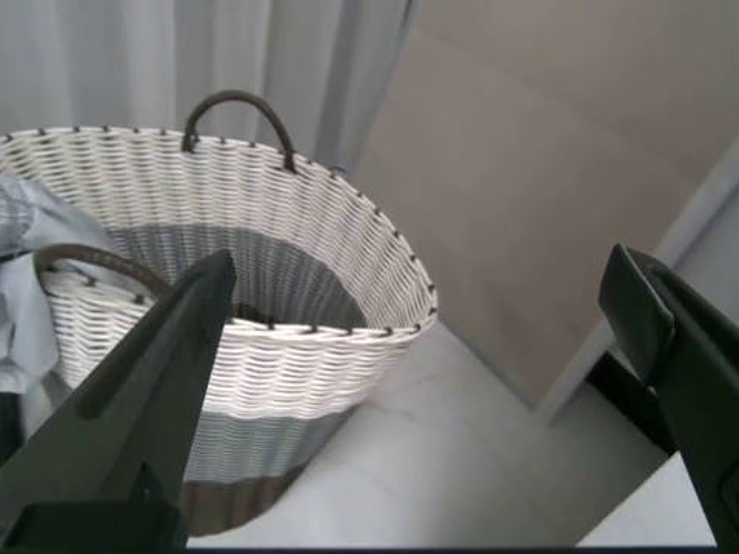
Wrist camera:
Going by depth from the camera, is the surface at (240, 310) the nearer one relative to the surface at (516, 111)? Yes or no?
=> yes
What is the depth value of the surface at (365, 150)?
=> about 1.338 m
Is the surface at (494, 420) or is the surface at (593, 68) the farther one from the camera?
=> the surface at (494, 420)
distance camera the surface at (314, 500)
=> about 0.789 m
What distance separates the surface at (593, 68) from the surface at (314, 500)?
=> about 0.868 m
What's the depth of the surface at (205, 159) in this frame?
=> about 0.677 m
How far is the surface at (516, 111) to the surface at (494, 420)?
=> about 0.620 m
